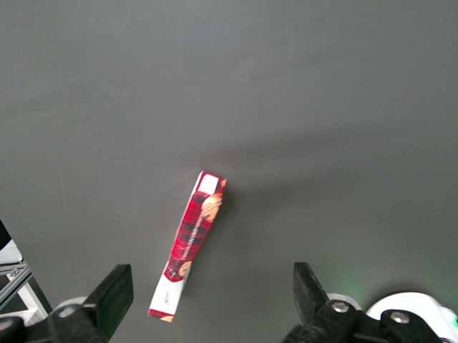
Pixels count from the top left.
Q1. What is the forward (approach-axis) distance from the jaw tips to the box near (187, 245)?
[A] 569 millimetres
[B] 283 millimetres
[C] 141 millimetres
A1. B

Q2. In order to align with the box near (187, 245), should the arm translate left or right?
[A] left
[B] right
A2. A

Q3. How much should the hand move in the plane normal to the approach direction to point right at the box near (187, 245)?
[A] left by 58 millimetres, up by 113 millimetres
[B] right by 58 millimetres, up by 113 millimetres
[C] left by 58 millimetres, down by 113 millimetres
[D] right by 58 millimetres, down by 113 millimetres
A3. C

